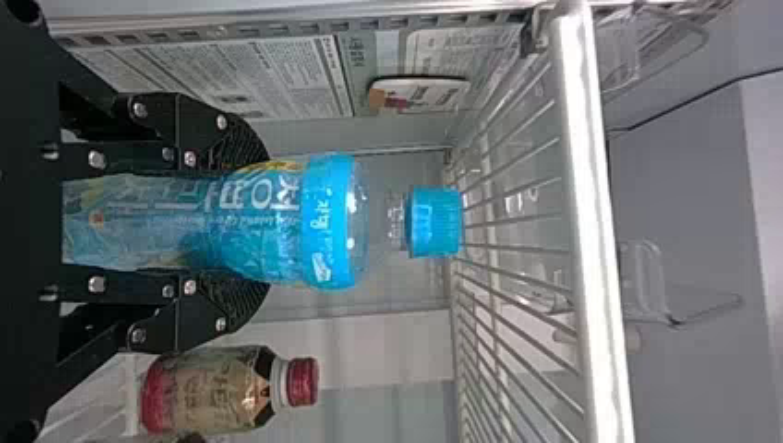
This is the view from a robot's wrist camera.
1. To blur out the blue-capped bottle at pixel 270,222 for privacy, which half of the image should I blur, left or right?
left
2. A rangefinder aimed at the dark red cap at pixel 303,366 accidentally measured the blue-capped bottle at pixel 270,222 instead. Is the resulting reading for the dark red cap at pixel 303,366 too high or too low?
too low
3. Would the blue-capped bottle at pixel 270,222 need a longer hook than the dark red cap at pixel 303,366 to pull it in to the camera?
no
